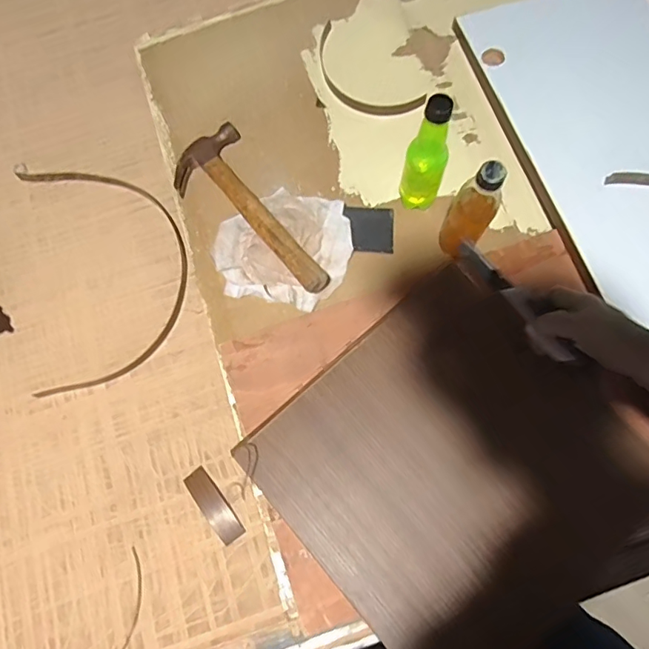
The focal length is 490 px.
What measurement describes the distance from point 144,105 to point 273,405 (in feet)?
1.789

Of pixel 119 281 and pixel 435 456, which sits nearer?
pixel 435 456

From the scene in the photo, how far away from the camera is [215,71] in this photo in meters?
0.815

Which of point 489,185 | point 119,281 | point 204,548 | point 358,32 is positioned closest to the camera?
point 489,185

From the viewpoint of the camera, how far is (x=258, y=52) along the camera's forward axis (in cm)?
82.3

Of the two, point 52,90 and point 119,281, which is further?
point 52,90

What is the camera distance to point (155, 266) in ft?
2.348

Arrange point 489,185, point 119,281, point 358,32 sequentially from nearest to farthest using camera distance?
point 489,185 → point 119,281 → point 358,32

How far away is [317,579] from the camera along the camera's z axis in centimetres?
57.3

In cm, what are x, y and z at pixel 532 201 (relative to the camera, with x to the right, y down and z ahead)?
(30.9, -18.3, 72.4)

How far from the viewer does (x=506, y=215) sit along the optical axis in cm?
72.5

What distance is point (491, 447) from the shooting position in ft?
1.944

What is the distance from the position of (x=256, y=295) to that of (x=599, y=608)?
1076 millimetres

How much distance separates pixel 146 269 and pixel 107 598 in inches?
17.09

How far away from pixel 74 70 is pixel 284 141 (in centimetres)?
39.9

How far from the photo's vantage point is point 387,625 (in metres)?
0.534

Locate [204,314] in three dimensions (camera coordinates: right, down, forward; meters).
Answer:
(-0.171, -0.014, 0.695)

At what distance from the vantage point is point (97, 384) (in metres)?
0.678

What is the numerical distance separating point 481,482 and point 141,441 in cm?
43.9

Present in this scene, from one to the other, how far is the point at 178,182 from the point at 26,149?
0.872 feet

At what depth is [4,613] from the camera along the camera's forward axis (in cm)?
59.2

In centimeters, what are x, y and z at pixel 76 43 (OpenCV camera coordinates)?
(-43.5, -49.3, 85.3)

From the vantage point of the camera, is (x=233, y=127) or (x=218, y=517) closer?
(x=218, y=517)
